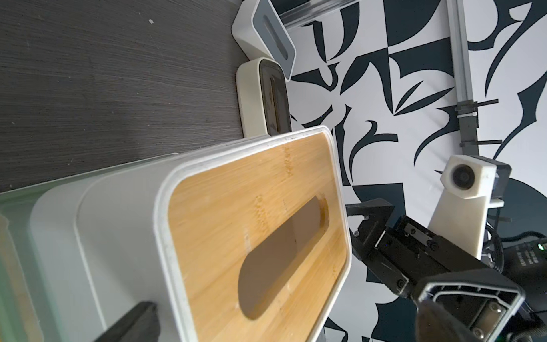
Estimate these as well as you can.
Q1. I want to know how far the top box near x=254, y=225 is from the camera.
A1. 13.5 centimetres

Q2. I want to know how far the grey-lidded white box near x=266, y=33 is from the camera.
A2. 63.8 centimetres

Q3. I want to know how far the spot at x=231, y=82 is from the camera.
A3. 60.3 centimetres

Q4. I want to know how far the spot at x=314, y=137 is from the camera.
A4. 20.9 centimetres

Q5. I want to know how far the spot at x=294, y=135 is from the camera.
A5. 17.9 centimetres

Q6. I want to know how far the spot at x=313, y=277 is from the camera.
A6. 18.4 centimetres

